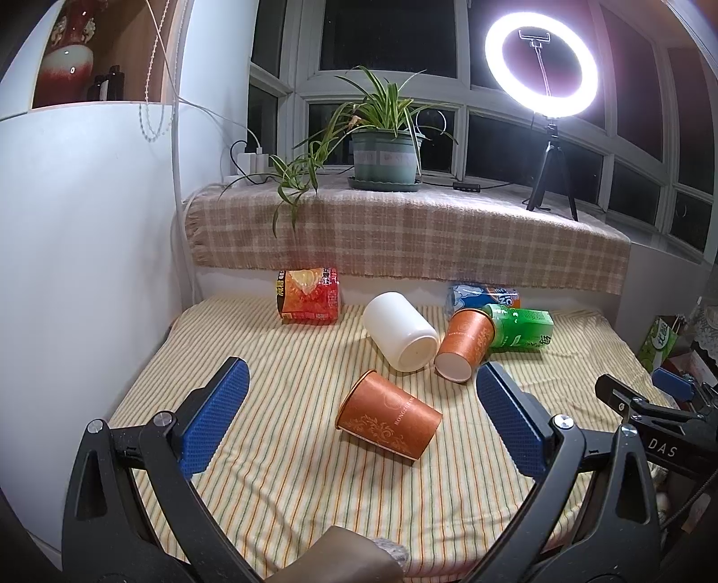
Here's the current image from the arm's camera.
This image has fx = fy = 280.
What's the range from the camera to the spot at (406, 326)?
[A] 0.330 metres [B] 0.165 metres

A

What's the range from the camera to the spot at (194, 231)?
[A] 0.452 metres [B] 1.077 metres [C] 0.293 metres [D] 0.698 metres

A

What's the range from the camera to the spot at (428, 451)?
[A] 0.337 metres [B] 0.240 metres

B

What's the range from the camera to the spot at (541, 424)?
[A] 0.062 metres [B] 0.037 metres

A

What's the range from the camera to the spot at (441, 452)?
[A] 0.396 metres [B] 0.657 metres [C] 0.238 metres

C

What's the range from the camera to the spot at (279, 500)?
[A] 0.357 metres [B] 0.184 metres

B

